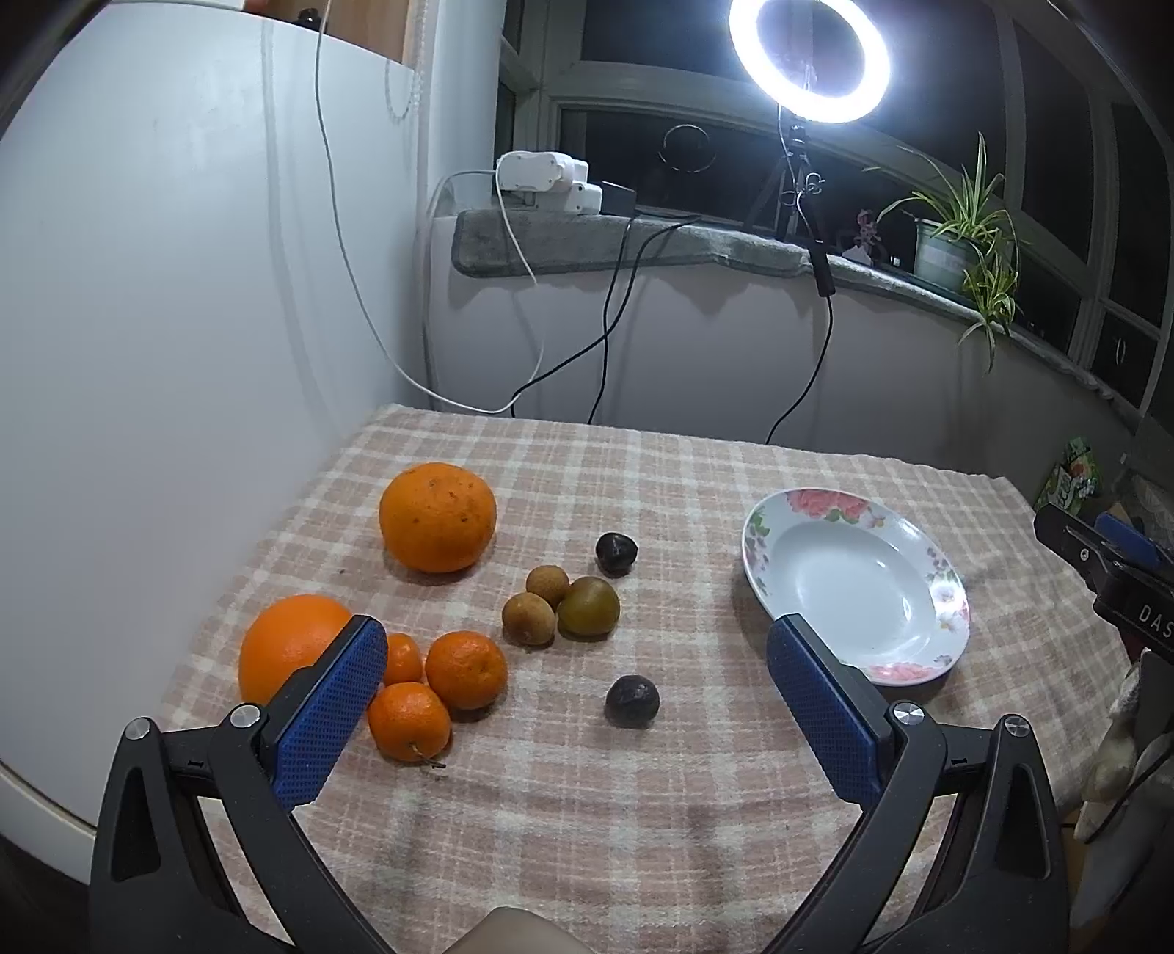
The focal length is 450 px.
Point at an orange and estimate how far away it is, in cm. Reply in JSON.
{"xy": [438, 511], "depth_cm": 24.7}
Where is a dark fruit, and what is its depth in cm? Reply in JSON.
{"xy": [633, 700], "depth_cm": 19.0}
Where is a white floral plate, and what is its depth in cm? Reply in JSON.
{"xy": [878, 591], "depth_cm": 26.2}
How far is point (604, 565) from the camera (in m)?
0.279
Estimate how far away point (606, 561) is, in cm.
27.6
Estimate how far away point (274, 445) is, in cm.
28.8
